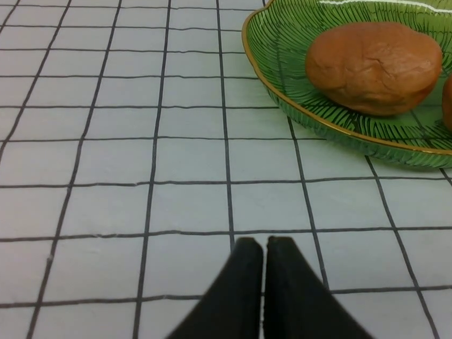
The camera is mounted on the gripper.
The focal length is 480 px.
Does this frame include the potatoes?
Yes.
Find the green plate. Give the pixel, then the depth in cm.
(281, 35), 42cm
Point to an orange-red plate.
I don't see an orange-red plate.
